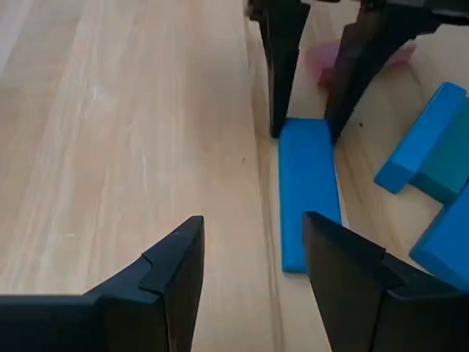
how far between the long blue block at (407, 157) and the green block at (443, 175)
(Unit: centimetres)
Answer:
2.3 centimeters
How wide do my fingers need to spread to hold the long blue block at (407, 157) in centimetres?
Answer:
1.6 centimeters
Can you tell how far the long blue block at (407, 157) is from the camera in centimetres?
Answer:
16.9 centimeters
